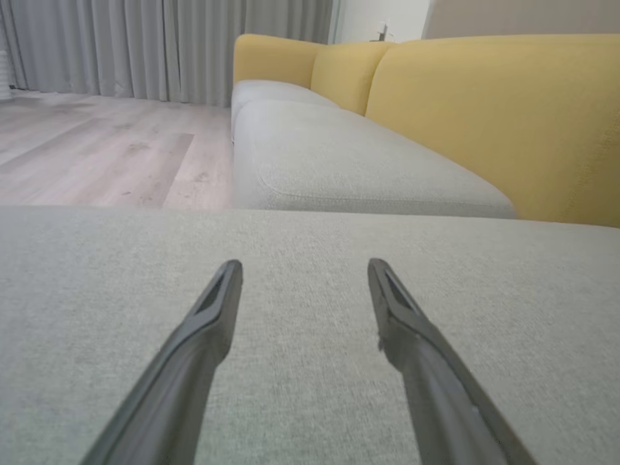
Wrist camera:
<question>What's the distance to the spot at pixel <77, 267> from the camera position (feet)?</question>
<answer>0.7 feet.</answer>
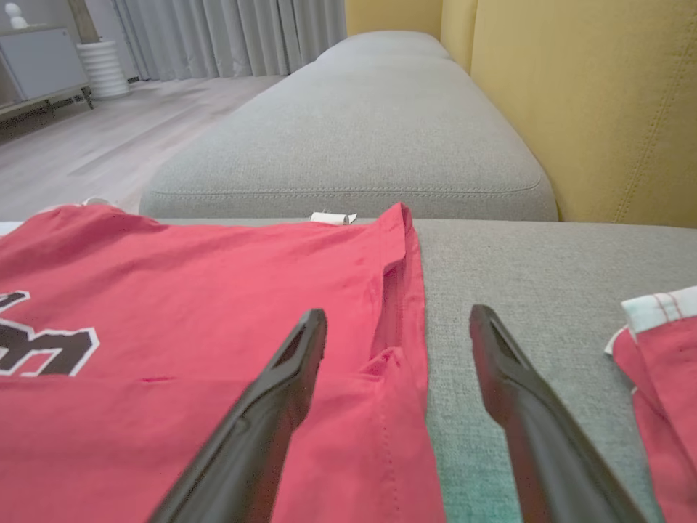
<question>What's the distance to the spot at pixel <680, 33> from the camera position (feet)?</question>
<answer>0.9 feet.</answer>
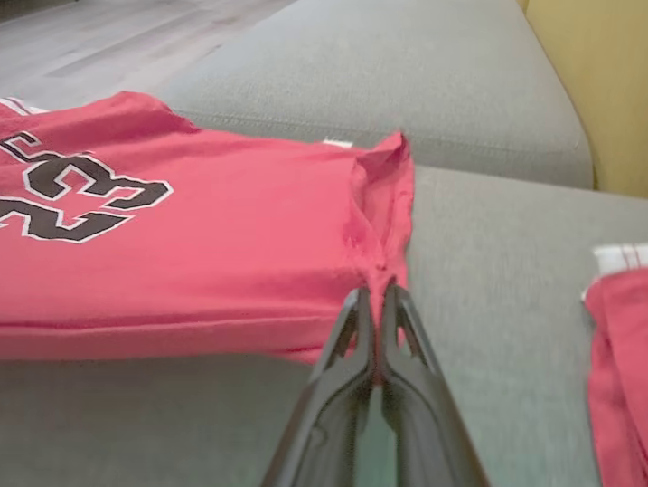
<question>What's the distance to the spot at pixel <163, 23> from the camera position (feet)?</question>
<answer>7.6 feet.</answer>
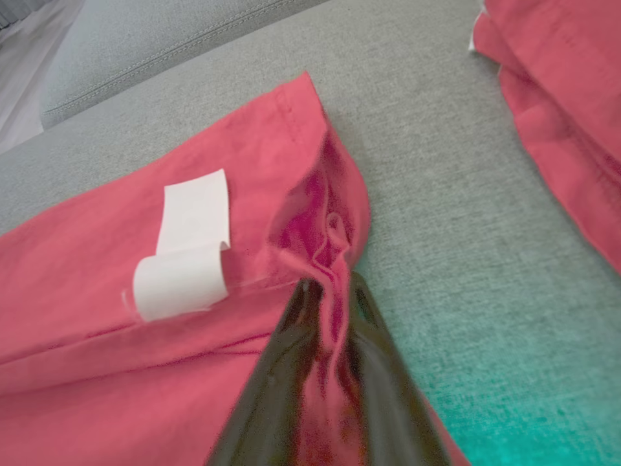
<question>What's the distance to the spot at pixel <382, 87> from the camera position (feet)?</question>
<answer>0.5 feet.</answer>
